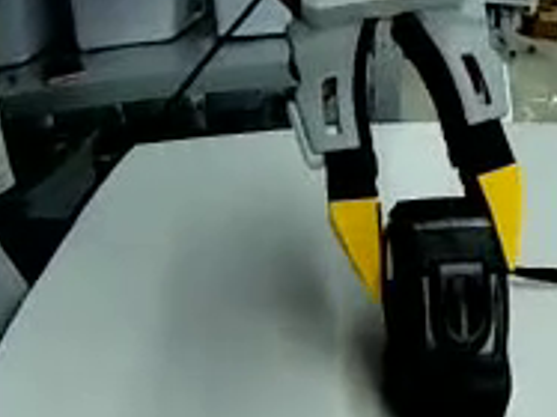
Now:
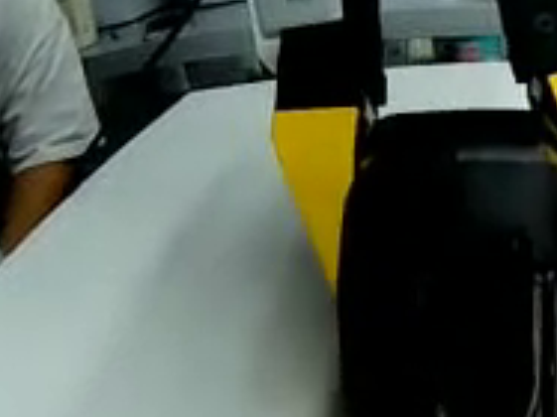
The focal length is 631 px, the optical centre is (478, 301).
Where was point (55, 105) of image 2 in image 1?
out of view
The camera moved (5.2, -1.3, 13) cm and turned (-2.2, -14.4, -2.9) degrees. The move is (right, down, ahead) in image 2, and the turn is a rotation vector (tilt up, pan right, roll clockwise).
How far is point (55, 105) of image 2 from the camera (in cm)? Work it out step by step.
In image 1: out of view, so can't triangulate
Depth ~ 74.5 cm
